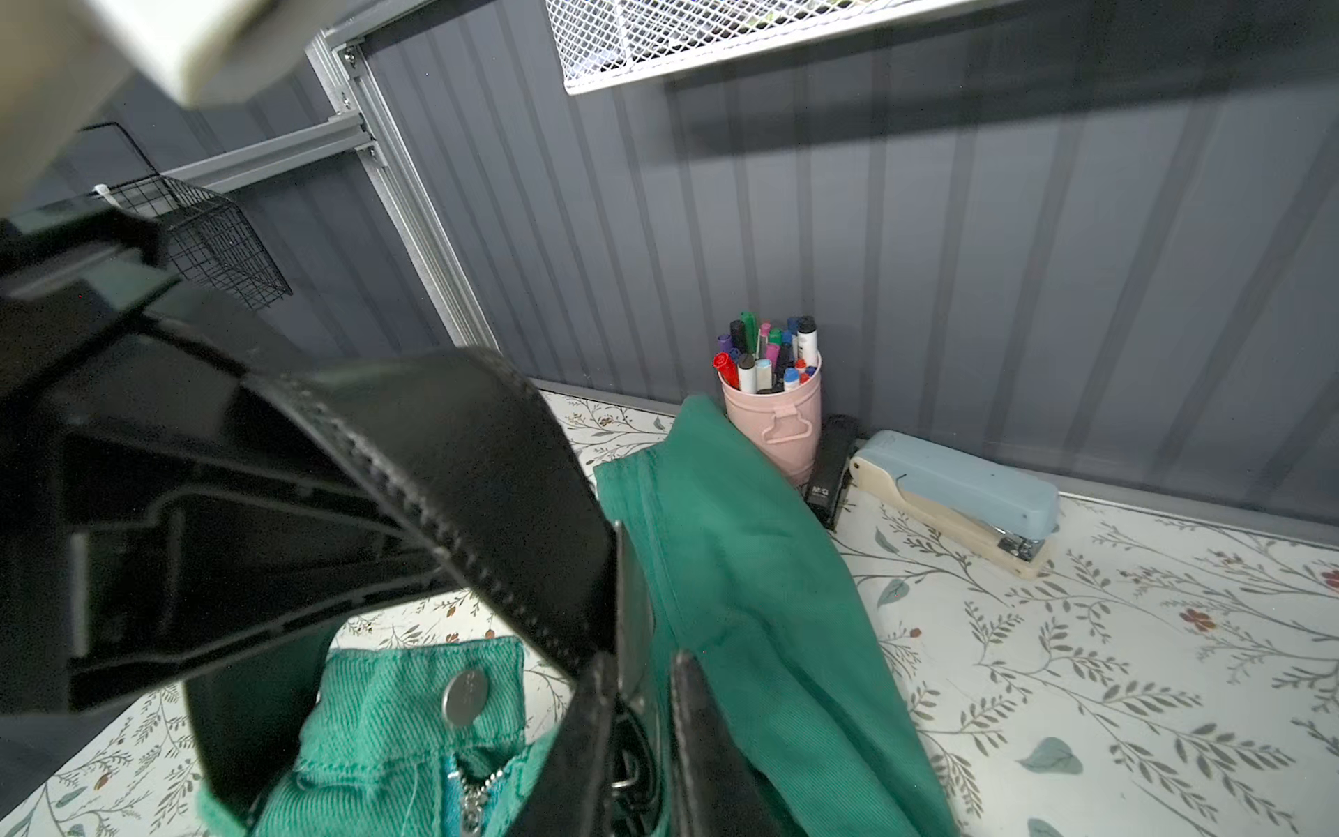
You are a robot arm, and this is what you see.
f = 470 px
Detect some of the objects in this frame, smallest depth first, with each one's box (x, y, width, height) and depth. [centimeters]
- blue stapler: [849, 430, 210, 149]; 34.0 cm
- marker pen: [737, 354, 20, 40]; 40.2 cm
- marker pen: [796, 315, 23, 50]; 41.5 cm
- pink pen holder: [721, 354, 101, 133]; 42.3 cm

